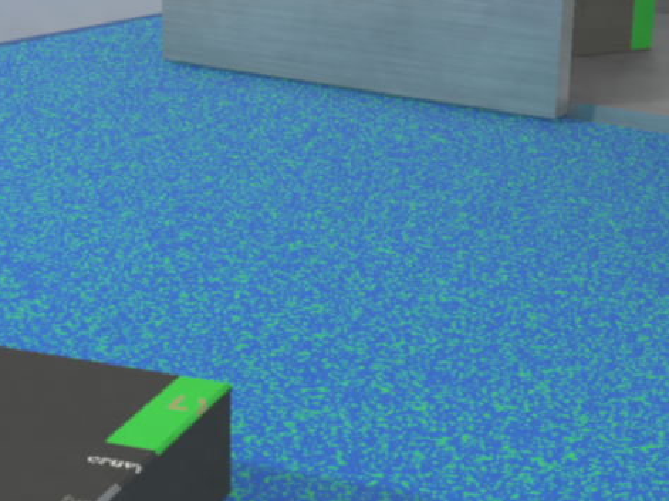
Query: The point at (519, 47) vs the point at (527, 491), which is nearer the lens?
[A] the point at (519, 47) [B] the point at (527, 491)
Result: [B] the point at (527, 491)
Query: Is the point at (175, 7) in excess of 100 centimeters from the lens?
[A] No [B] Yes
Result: [A] No
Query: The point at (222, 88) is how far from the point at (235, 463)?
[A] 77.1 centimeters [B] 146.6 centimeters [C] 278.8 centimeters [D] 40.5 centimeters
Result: [D] 40.5 centimeters
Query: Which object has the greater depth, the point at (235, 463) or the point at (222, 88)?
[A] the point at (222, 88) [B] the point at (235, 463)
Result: [A] the point at (222, 88)
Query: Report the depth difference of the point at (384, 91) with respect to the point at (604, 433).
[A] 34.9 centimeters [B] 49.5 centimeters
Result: [A] 34.9 centimeters
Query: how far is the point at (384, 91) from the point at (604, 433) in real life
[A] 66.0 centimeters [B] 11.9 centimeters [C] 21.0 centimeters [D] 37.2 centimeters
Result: [D] 37.2 centimeters
